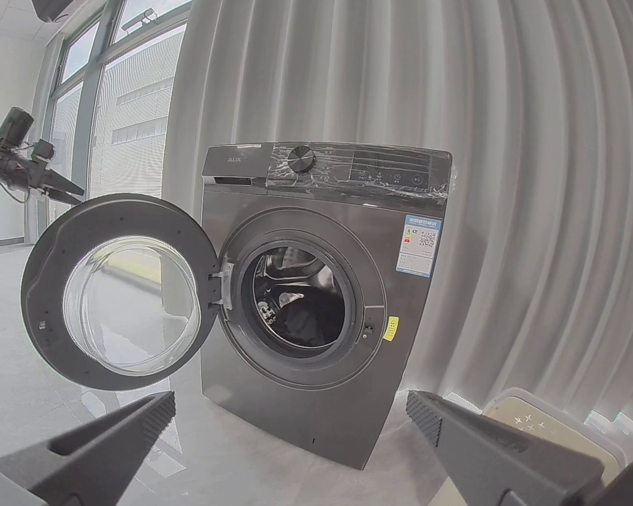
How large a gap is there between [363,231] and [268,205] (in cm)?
22.1

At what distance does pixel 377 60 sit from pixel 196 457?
4.820 feet

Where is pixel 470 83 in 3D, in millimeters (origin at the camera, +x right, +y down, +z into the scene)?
(563, -611, 743)

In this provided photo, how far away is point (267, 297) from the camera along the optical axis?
2.289ft

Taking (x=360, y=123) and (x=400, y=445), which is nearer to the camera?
(x=400, y=445)

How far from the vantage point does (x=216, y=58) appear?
0.955 metres

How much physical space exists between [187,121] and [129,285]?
1.294 meters

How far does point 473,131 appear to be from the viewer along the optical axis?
783 mm

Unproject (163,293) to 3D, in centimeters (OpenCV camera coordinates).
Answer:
(-85.2, 22.1, 125.0)

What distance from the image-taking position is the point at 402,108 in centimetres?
83.6

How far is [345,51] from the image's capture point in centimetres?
85.2

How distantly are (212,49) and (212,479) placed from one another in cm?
165.4

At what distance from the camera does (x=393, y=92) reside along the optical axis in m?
0.821

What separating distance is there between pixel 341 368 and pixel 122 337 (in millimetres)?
1109

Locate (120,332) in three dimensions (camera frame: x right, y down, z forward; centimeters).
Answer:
(-98.3, 40.0, 101.1)

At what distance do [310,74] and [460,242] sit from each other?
34.57 inches

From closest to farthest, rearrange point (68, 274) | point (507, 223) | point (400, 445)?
point (68, 274) → point (400, 445) → point (507, 223)

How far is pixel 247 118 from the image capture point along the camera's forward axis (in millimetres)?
979

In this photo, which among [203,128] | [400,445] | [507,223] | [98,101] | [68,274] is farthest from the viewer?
[98,101]

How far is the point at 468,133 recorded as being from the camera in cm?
78.2

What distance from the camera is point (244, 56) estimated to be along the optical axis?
36.47 inches

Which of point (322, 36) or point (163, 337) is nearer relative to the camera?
point (322, 36)

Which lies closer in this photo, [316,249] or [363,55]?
[316,249]
